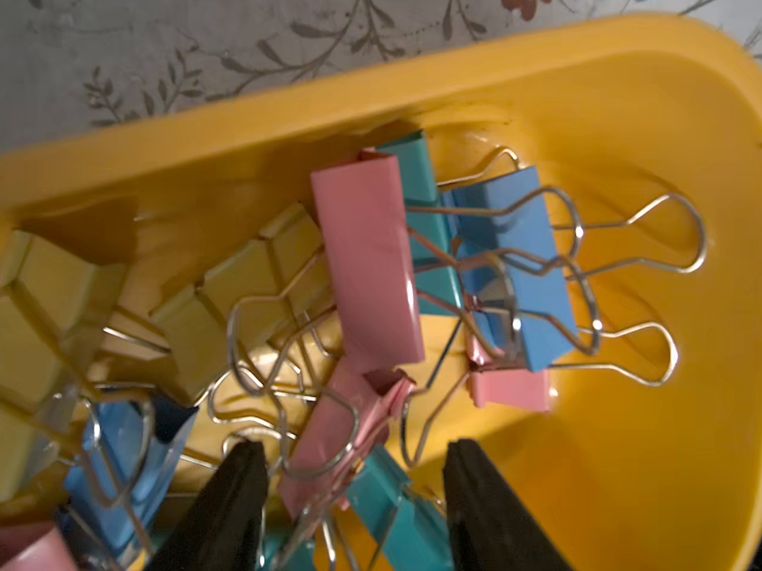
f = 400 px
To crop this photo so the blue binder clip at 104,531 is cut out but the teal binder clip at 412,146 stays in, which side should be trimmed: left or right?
left
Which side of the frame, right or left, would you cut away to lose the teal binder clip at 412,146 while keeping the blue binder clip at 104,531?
right
